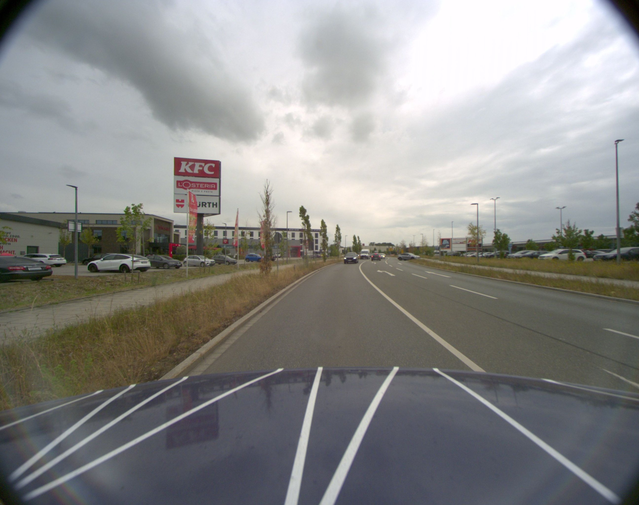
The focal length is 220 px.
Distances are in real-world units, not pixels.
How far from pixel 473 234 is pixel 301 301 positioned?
103 ft

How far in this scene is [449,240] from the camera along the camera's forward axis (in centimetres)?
4829

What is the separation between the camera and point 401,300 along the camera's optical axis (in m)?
7.77

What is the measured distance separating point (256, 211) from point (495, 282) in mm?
13943

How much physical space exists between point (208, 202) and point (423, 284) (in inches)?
1702

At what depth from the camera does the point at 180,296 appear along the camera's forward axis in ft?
28.0

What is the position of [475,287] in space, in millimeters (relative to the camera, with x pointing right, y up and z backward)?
(7625, -1574, -11025)

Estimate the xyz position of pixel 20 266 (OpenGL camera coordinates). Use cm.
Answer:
(-1578, -63, -1180)

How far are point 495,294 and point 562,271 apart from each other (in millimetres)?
11965

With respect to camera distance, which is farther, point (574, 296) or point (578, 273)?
point (578, 273)

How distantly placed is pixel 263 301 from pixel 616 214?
29901 millimetres

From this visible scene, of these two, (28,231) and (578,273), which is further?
(28,231)

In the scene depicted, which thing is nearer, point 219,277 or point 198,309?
point 198,309

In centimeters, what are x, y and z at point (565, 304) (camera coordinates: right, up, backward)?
(807, -162, -739)

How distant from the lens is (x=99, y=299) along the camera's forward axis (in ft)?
24.5

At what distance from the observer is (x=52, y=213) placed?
148 feet

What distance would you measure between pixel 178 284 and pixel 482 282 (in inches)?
644

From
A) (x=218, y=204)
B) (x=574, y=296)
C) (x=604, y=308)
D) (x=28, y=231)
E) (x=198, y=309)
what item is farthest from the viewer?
(x=218, y=204)

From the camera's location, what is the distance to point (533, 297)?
851cm

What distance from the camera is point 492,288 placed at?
35.4ft

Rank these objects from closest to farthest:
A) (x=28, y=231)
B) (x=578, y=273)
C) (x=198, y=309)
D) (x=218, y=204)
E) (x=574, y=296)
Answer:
(x=198, y=309), (x=574, y=296), (x=578, y=273), (x=28, y=231), (x=218, y=204)

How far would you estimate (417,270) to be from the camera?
68.1ft

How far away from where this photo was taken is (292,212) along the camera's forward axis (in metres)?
30.6
